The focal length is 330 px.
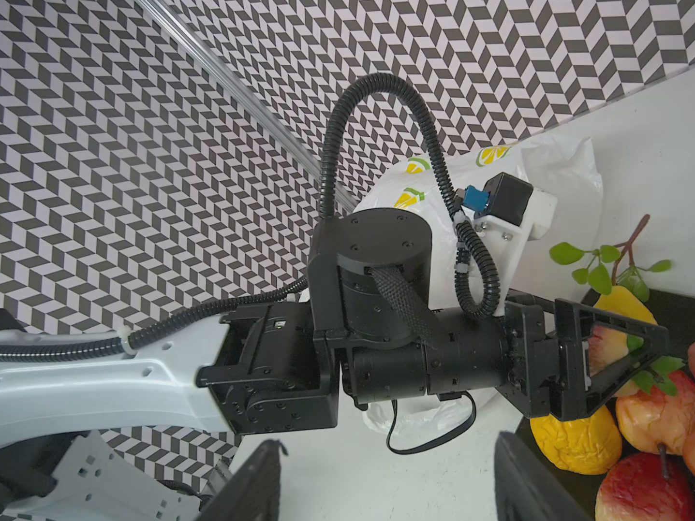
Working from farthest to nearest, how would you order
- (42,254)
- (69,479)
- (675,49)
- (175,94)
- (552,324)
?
(175,94) → (42,254) → (675,49) → (69,479) → (552,324)

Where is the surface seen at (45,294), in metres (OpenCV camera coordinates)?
(-0.524, 0.055, 0.593)

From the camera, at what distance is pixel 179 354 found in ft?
0.65

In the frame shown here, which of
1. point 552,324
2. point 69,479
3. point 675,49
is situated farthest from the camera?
point 675,49

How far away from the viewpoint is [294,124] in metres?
0.83

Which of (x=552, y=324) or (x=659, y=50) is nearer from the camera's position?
(x=552, y=324)

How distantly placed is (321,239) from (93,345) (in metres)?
0.16

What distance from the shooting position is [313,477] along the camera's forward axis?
464 mm

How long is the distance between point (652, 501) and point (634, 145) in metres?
0.36

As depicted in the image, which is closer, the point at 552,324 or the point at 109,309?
the point at 552,324

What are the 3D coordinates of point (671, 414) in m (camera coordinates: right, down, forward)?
(0.207, 0.092, 0.199)

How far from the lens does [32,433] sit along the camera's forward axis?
0.22 metres

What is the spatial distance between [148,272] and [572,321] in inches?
28.87

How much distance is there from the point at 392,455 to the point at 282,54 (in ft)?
2.34

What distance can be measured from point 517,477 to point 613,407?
0.844ft

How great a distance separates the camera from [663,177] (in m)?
0.33

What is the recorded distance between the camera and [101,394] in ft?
0.65

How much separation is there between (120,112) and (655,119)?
2.909 ft

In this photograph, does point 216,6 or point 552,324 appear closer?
point 552,324

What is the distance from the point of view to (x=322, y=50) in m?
0.64

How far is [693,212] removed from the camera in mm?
292

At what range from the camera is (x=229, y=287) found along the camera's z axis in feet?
2.56

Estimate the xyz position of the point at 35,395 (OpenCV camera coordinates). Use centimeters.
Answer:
(-18.4, 7.5, 20.2)
